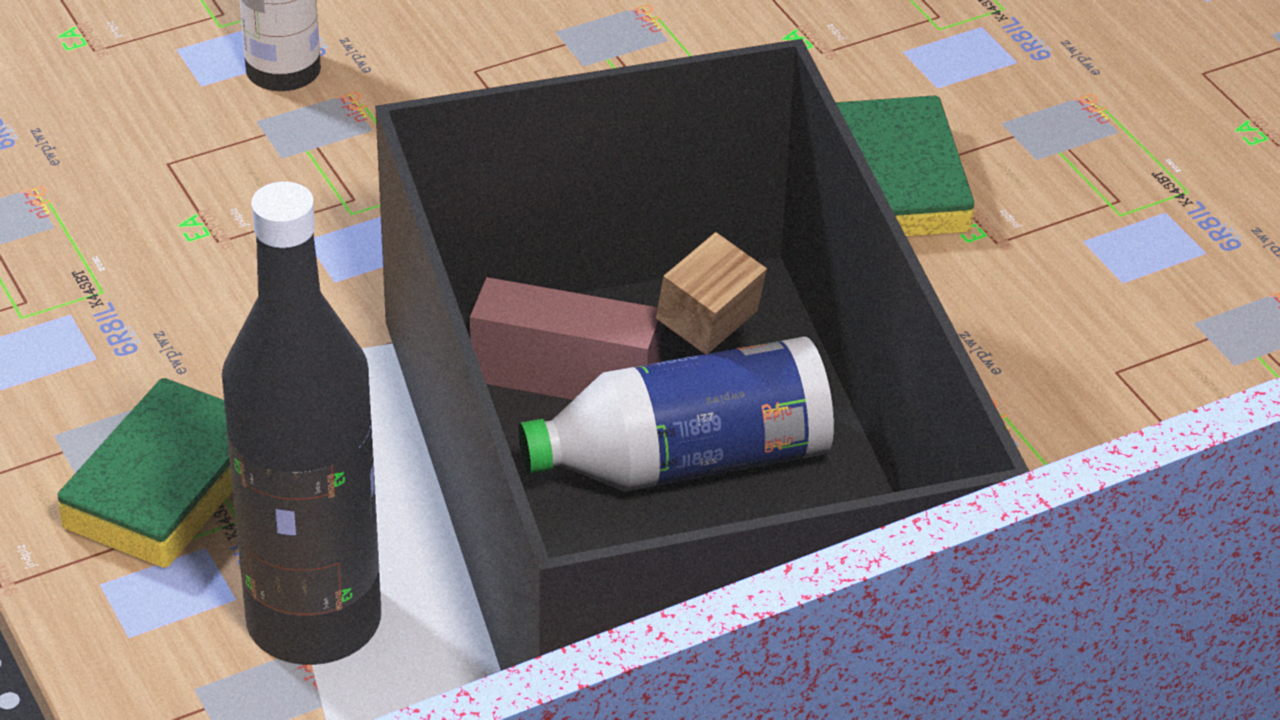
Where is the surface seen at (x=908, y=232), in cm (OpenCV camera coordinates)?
(17.1, -8.1, 198.6)

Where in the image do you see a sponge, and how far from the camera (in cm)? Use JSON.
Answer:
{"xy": [153, 476], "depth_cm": 178.0}

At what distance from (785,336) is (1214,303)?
273 millimetres

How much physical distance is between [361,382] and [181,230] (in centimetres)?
41.3

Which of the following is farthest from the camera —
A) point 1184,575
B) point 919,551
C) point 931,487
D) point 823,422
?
point 823,422

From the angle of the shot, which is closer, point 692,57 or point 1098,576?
point 1098,576

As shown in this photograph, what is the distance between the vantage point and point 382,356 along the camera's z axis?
1.898 metres

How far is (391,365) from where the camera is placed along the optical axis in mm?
1893

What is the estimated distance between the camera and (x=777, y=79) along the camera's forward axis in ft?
6.129

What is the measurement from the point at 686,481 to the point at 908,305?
184 mm

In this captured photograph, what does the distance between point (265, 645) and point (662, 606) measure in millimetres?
258

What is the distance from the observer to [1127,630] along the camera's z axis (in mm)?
1257

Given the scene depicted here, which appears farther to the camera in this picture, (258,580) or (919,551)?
(258,580)

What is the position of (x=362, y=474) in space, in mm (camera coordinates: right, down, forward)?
(-146, 60, 1643)

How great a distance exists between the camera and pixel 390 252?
184.8 centimetres

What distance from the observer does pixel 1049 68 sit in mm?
2122

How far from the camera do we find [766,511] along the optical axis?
1.805m

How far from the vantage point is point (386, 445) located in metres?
1.842
